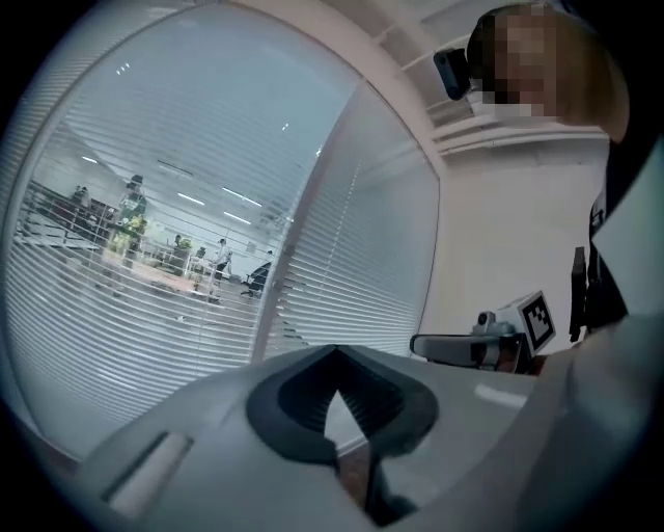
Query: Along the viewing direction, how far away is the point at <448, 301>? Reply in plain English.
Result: From the viewpoint of this photo, the point at <448, 301> is 104.3 cm away.
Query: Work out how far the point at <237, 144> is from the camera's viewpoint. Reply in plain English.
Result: The estimated depth of the point at <237, 144> from the camera is 35.4 cm.
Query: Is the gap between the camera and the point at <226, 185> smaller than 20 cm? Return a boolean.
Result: false
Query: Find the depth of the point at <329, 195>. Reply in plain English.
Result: The image puts the point at <329, 195> at a depth of 56.6 cm.
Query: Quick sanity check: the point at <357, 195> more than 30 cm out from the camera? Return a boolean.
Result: true
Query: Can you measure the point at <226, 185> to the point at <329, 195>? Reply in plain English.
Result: Measured point to point, the point at <226, 185> and the point at <329, 195> are 35.2 cm apart.
